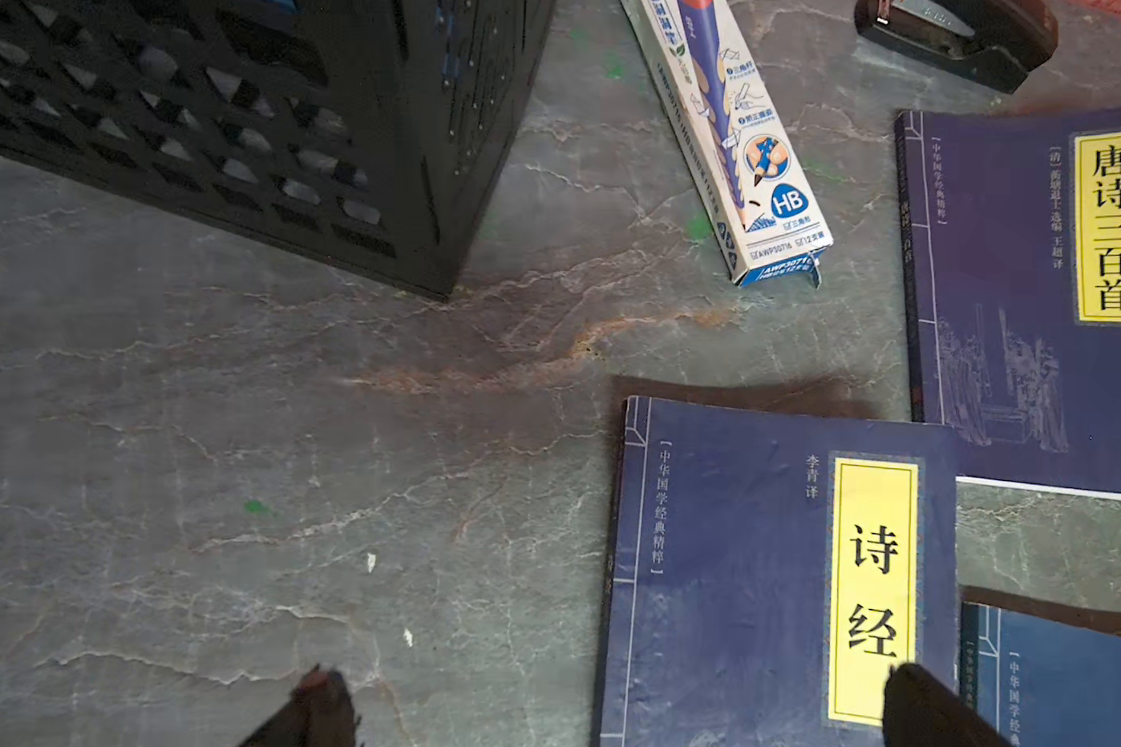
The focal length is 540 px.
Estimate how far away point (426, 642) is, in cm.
19.7
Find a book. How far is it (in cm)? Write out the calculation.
Position in the image: (1039, 203)
Edge pixels: (1037, 117), (1047, 490)
Size in the image = √((1047 − 1037)² + (490 − 117)²) = 373 px
Physical size ≈ 18.4 cm
Depth = focal length × physical size / size in the image = 540 × 18.4 / 373 = 26.6 cm
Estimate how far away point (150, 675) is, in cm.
17.9
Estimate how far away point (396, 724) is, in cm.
19.0
